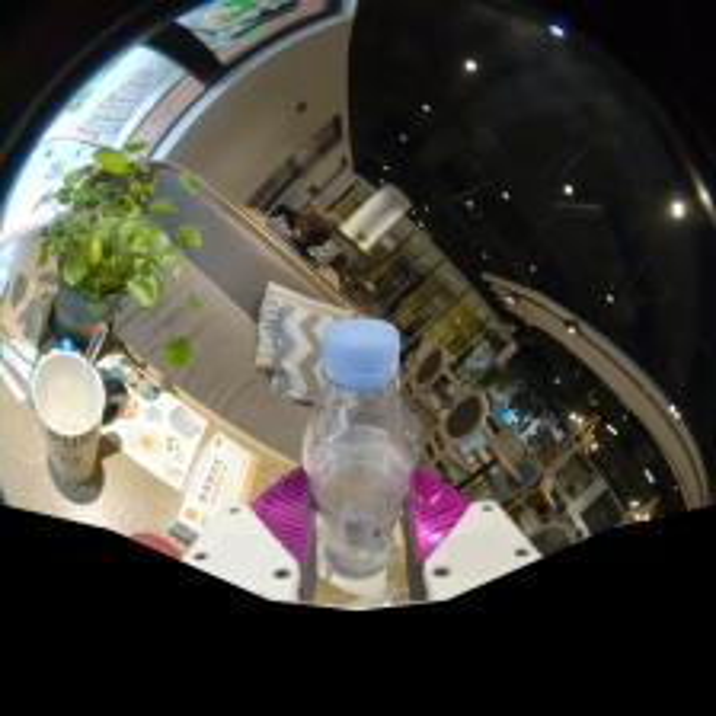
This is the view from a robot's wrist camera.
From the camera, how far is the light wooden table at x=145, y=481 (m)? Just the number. 0.243
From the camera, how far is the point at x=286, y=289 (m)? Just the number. 1.234
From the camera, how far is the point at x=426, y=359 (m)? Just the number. 2.989
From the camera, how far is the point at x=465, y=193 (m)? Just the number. 3.353
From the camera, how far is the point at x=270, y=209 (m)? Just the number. 3.837
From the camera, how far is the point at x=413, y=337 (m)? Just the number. 6.181
